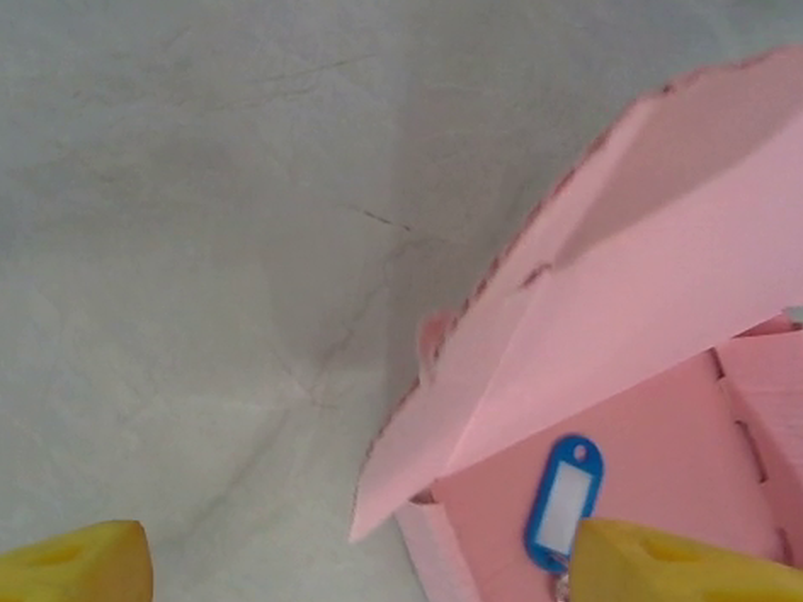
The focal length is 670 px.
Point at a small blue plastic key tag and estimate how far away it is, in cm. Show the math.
Location: (565, 494)
Endpoints: (543, 569), (585, 437)
Size in pixels = √((585 − 543)² + (569 − 437)²) = 139 px
Physical size ≈ 4.9 cm
Distance from the camera = focal length × physical size ÷ size in pixels = 670 × 4.9 ÷ 139 = 23.6 cm
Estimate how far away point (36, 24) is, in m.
0.21
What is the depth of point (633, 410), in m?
0.26
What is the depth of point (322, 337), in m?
0.23
